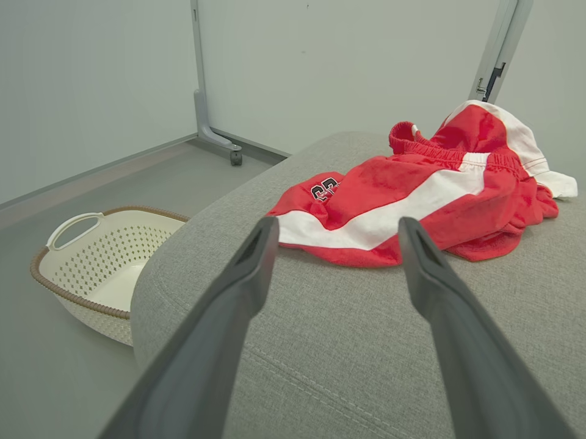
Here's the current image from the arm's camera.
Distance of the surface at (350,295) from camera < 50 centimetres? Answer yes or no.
Yes
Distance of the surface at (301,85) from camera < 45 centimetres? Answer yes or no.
No
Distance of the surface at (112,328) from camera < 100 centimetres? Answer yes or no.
Yes
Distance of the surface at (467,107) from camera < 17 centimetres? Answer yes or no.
No
